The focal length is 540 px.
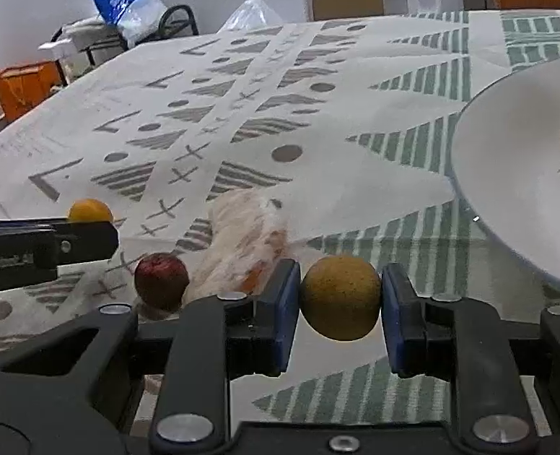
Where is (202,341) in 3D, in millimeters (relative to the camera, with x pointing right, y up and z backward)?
(-12, -18, -83)

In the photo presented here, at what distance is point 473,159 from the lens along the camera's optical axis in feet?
0.728

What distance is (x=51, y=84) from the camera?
88.79 inches

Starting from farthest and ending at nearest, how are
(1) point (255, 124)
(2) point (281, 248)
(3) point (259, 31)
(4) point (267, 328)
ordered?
(3) point (259, 31) → (1) point (255, 124) → (2) point (281, 248) → (4) point (267, 328)

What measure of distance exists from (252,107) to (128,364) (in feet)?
1.042

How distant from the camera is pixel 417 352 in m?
0.094

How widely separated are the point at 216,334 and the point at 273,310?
0.066ft

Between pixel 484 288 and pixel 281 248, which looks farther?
pixel 281 248

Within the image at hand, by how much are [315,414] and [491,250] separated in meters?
0.103

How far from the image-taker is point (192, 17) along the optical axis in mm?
1880

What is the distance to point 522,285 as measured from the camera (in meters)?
0.199

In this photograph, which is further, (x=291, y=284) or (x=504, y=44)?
(x=504, y=44)

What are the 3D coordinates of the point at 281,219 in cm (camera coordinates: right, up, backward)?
(0.1, 0.4, -26.1)

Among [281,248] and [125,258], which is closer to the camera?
[281,248]

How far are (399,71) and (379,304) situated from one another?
0.299 m

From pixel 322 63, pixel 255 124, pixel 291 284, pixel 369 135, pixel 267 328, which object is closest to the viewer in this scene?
pixel 267 328

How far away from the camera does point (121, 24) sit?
5.854ft

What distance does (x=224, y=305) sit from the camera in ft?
0.321

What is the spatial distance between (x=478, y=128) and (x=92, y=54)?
2092mm

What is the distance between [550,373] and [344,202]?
0.647ft

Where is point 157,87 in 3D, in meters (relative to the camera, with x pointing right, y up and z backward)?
(-0.115, 0.126, -0.480)

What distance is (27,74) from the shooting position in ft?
7.352

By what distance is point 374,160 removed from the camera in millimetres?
292
